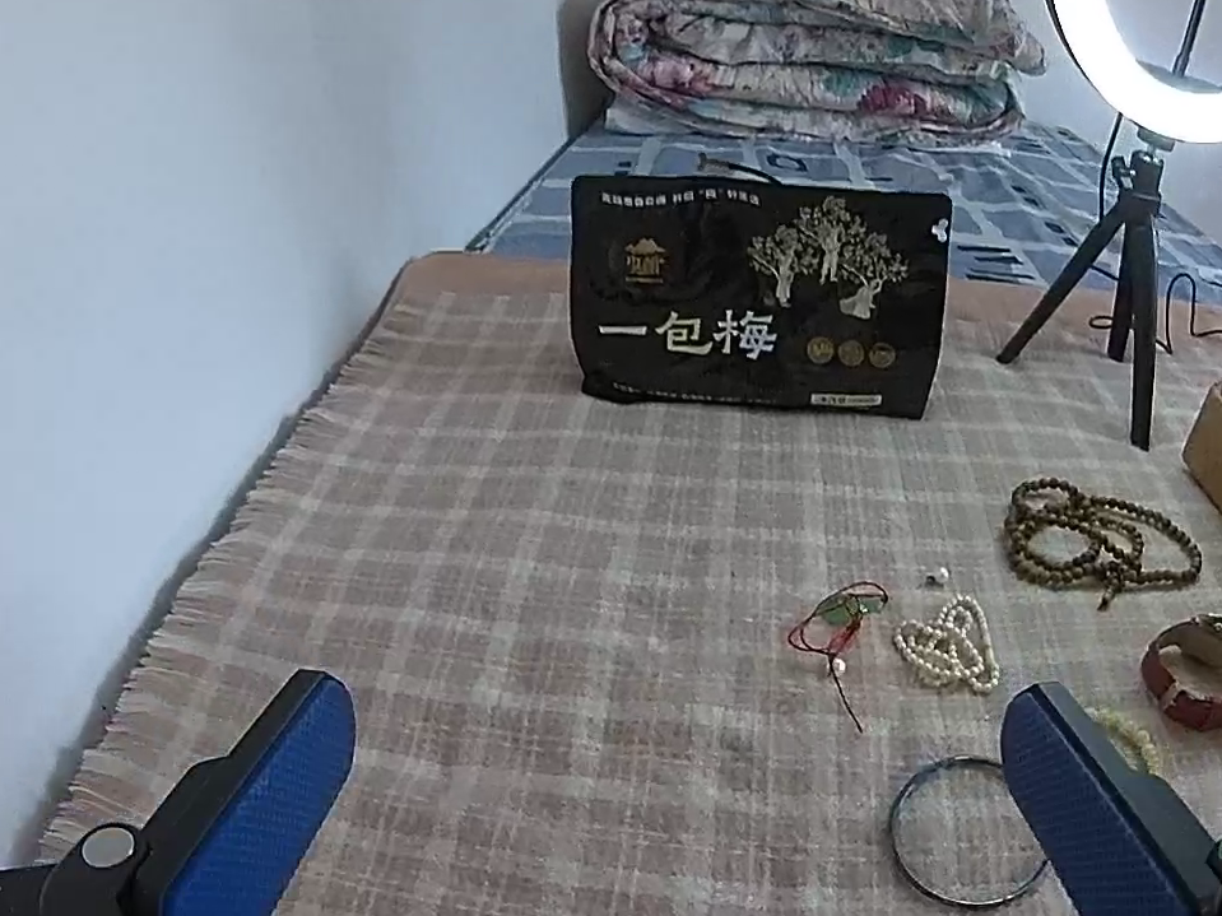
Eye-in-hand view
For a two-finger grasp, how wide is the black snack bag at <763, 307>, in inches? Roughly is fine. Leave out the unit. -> 6
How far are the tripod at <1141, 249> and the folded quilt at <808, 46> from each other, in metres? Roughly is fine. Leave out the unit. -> 0.84
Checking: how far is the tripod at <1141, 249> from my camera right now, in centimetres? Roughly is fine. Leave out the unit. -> 46
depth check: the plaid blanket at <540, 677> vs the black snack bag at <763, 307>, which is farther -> black snack bag
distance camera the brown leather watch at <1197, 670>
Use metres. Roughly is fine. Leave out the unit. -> 0.32
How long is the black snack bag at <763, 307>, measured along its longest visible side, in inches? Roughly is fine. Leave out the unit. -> 9
